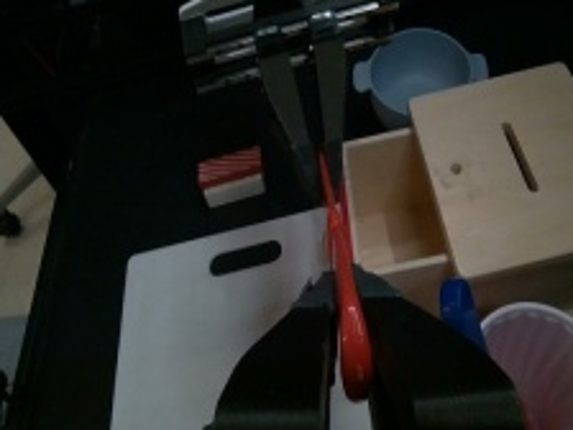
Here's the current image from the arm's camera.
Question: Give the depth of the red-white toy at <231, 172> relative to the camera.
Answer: It's about 48.1 cm away.

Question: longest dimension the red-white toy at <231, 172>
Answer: Best guess, 7.5 cm.

